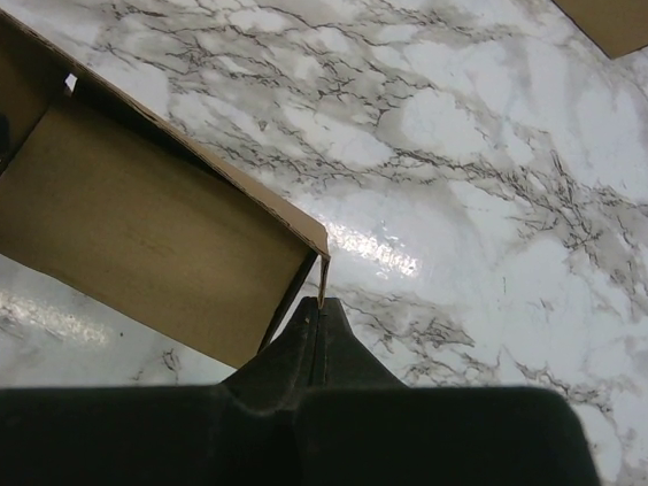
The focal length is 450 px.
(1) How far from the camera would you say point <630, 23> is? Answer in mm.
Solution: 305 mm
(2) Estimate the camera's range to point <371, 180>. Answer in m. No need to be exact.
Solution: 0.30 m
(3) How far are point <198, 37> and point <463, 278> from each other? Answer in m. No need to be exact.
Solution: 0.23 m
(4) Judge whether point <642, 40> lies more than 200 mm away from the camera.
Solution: yes
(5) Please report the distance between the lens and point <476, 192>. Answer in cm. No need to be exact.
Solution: 31 cm
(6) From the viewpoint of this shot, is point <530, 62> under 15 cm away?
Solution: no
